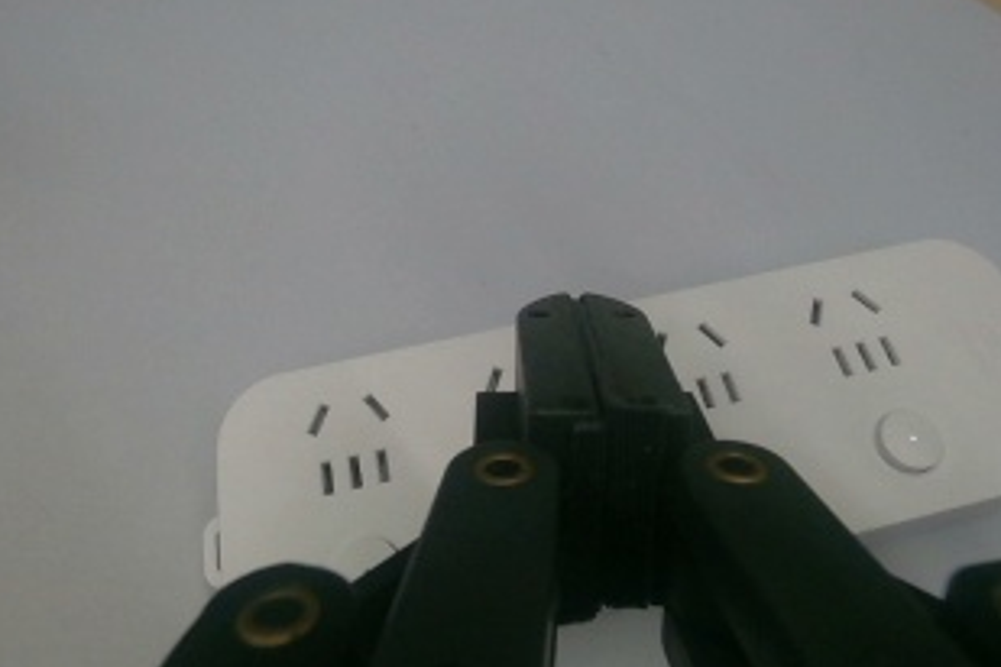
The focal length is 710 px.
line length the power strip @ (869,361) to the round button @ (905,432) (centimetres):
2
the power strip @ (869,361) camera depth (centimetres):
17
